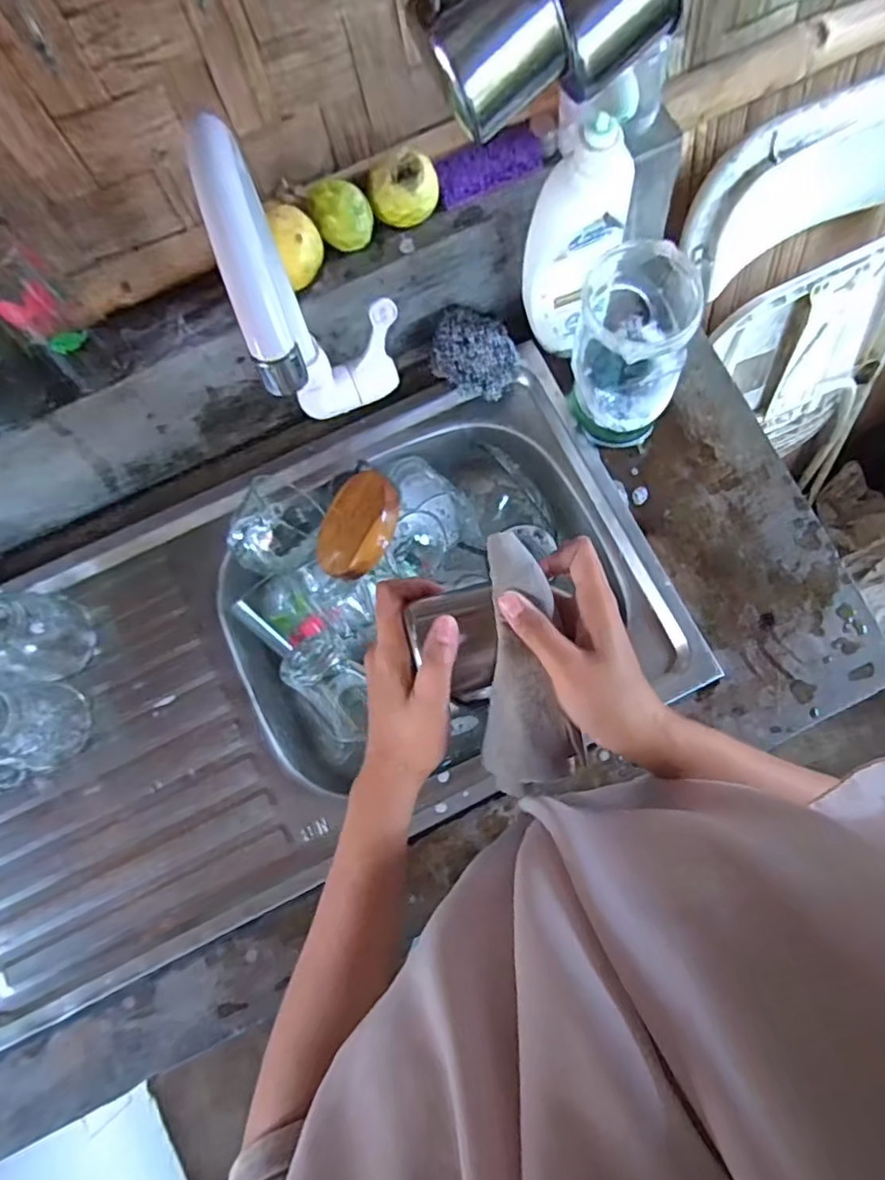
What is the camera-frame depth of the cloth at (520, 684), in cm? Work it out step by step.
Edge pixels: (490, 536), (542, 789)
Actual span across the view ≈ 15.7 cm
Apparent span = √((542 - 490)² + (789 - 536)²) = 258 px
Focal length ≈ 600 px
Depth = focal length × actual span / apparent span = 600 × 15.7 / 258 = 36.5 cm
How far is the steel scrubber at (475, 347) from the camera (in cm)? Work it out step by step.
Edge pixels: (474, 308), (474, 397)
Actual span across the view ≈ 8.9 cm
Apparent span = 397 - 308 = 89 px
Depth = focal length × actual span / apparent span = 600 × 8.9 / 89 = 60.0 cm
